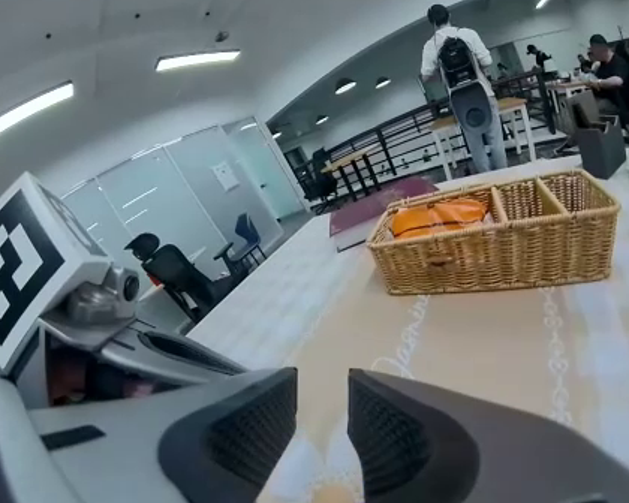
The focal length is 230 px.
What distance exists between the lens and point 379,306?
319 mm

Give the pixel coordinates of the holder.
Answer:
[605, 151]

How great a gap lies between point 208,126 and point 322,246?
158.38 inches

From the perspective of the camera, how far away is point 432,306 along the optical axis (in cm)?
26.7

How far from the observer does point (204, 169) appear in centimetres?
342.2

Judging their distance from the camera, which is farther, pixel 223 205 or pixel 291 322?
pixel 223 205

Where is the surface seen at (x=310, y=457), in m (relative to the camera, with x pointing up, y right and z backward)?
(-0.200, -0.006, -0.173)

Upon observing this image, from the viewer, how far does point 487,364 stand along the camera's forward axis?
6.57 inches

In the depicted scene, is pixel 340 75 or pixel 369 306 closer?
pixel 369 306

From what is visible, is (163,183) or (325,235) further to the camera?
(163,183)

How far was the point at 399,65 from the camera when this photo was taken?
3.338m

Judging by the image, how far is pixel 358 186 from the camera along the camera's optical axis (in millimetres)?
3878

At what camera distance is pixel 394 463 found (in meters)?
0.064

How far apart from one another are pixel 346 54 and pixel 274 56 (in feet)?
4.551

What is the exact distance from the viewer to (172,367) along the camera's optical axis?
3.89 inches

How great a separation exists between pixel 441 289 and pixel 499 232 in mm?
108

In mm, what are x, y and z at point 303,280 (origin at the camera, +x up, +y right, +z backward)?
(-66, -26, -510)

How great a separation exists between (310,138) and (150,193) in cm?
367.9
